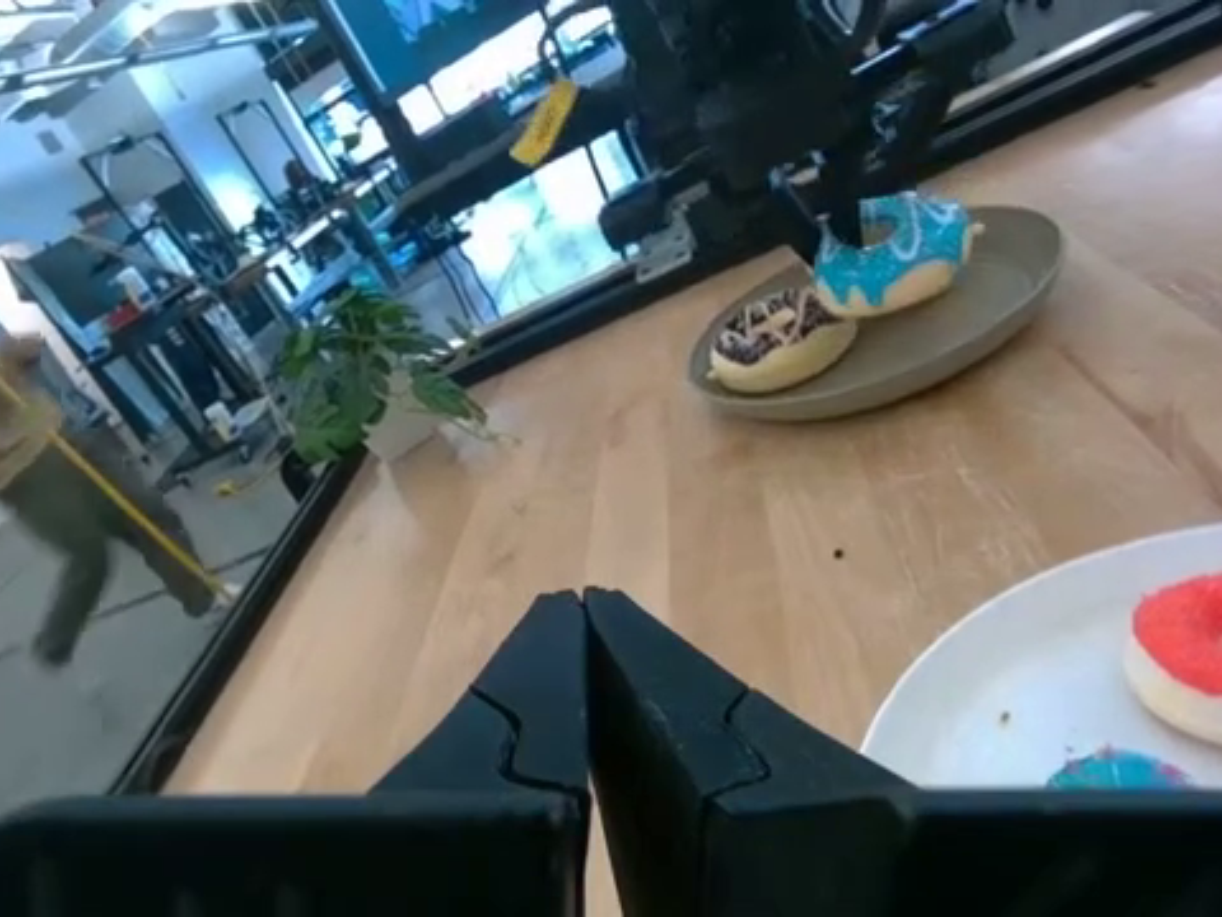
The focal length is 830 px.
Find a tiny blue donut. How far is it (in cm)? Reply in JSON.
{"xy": [887, 276], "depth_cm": 39.7}
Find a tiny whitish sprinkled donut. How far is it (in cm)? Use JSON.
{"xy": [780, 345], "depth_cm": 42.6}
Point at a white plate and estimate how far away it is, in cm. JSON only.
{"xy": [1011, 701], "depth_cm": 22.8}
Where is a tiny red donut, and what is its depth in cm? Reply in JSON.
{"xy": [1220, 602], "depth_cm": 20.9}
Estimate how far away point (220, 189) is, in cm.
410.2
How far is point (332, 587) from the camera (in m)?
0.549
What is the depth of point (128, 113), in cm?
392.0
